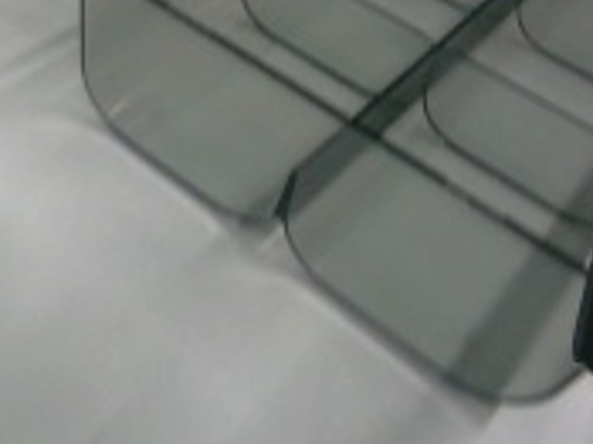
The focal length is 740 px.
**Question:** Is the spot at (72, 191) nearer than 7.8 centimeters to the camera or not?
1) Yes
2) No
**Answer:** 2)

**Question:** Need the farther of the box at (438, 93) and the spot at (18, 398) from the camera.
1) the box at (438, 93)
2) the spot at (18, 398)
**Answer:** 1)

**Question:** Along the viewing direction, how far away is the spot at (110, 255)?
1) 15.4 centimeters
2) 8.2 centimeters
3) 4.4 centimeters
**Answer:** 1)

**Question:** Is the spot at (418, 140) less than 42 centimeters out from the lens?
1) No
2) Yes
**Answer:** 2)

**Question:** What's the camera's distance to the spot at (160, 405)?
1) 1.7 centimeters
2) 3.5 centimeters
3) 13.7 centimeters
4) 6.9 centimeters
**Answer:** 3)

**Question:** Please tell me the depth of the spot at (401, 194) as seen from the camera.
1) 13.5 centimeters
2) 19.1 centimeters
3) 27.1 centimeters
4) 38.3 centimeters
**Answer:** 1)

